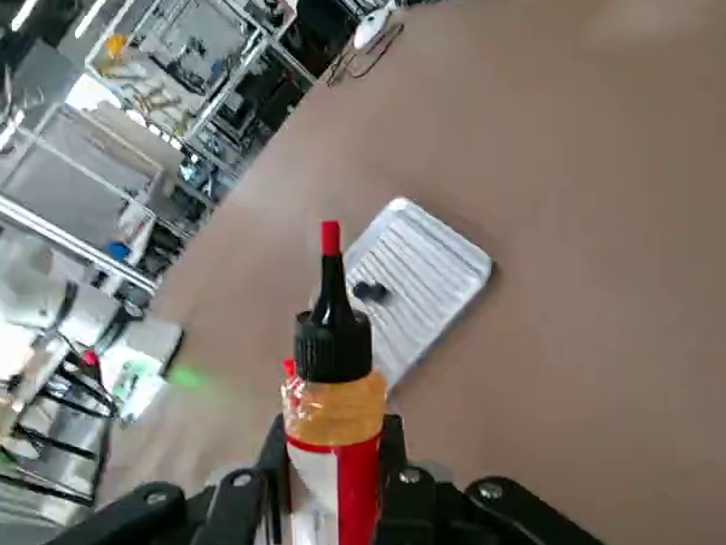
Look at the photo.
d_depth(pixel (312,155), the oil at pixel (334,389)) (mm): 967
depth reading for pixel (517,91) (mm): 592
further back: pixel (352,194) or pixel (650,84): pixel (352,194)
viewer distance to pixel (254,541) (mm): 99
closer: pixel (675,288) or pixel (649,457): pixel (649,457)
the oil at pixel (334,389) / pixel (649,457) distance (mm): 236
